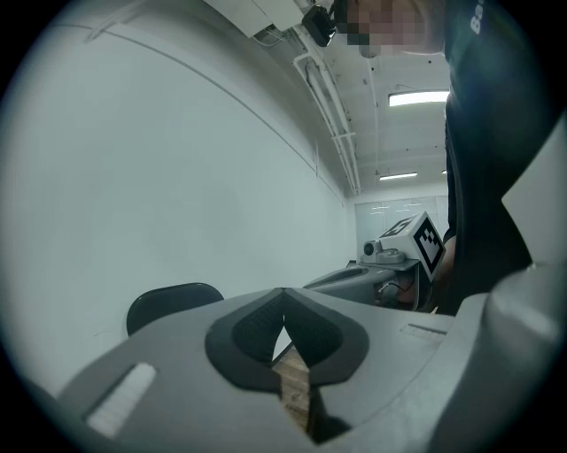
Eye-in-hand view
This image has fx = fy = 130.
Based on this photo, what's the distance between the point at (201, 165) and the point at (365, 214)? (in m)
=> 5.29 m
What distance separates the point at (201, 165) from the camera? (in m)
=> 0.56 m
How far back from the lens is the point at (381, 118)? (in m)
=> 2.03 m
